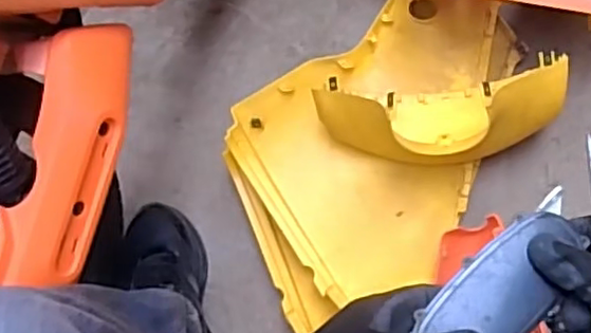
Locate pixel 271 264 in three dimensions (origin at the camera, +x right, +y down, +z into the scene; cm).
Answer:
(-2.7, 12.1, 84.7)

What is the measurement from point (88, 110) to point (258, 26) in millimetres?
393

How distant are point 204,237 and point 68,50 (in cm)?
31.8

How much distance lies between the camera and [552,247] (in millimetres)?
384

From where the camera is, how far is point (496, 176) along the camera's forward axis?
2.845 feet

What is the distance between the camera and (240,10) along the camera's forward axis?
1030 mm

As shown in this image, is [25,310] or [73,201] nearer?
[25,310]

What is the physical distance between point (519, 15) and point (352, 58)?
0.257 metres

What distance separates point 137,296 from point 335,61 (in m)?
0.393

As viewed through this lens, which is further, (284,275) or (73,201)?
(284,275)

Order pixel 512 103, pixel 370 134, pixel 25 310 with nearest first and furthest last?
pixel 25 310, pixel 512 103, pixel 370 134

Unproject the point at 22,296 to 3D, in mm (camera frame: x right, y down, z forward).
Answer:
(-154, 74, 421)

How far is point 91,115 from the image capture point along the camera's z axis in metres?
0.681

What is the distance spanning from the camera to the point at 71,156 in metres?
0.668

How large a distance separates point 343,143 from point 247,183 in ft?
0.424

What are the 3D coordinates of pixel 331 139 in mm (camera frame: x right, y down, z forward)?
(49, -36, 876)

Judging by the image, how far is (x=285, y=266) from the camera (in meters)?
0.838

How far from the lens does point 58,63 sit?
677 mm

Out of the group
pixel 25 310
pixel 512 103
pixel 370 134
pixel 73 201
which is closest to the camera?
pixel 25 310

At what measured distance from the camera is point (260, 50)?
3.273 feet

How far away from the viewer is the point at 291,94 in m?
0.882

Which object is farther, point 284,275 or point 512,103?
point 284,275

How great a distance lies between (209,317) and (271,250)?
0.116 metres
